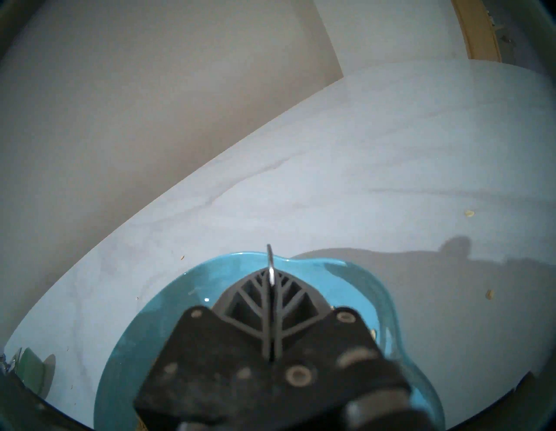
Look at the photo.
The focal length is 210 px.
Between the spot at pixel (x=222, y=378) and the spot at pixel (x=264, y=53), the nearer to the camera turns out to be the spot at pixel (x=222, y=378).
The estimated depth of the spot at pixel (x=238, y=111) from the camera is 0.80 meters.
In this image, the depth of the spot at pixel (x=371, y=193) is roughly 0.23 meters.
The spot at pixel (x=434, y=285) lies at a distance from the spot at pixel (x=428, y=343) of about 0.04 meters.
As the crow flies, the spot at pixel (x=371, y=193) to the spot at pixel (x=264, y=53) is 0.80 meters.
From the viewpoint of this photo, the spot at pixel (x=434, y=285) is 0.13 meters away.
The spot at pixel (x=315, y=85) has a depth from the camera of 0.88 meters.
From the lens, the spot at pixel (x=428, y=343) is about 0.11 meters away.
